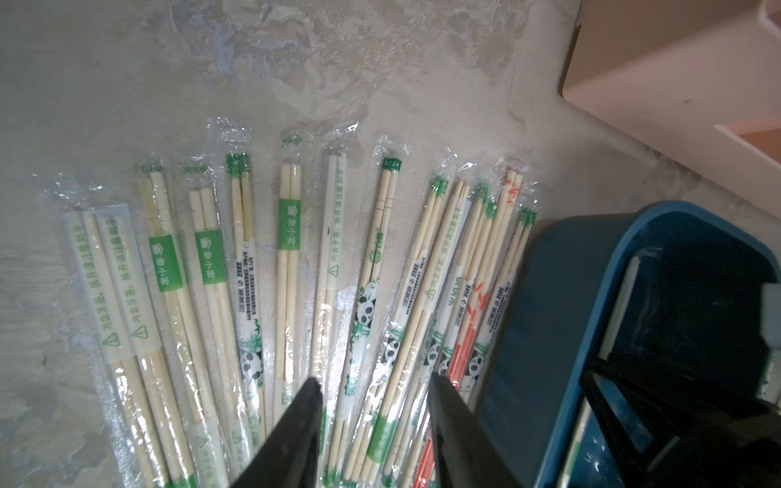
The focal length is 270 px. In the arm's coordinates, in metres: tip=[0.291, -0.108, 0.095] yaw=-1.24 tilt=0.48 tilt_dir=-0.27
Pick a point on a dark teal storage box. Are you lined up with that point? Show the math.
Dark teal storage box: at (581, 253)
Where the gripper would land: (344, 312)
Gap right in the picture ≈ 0.126 m
Gap up in the picture ≈ 0.037 m
Picture right, in the arm's axes = (cos(yaw), sin(yaw)) = (cos(-1.24), sin(-1.24)) = (0.325, -0.946)
Picture up, in the arm's axes = (-sin(yaw), cos(yaw)) = (0.946, 0.325)
Move = gap right × picture right + gap up × picture up = 0.126 × (0.325, -0.946) + 0.037 × (0.946, 0.325) = (0.076, -0.107) m
Target = tip + move = (0.291, -0.108) + (0.076, -0.107) = (0.367, -0.215) m
Length of the move = √(0.076² + (-0.107)²) = 0.131 m
Lined up (within 0.02 m)? 0.131 ≥ 0.02, so no
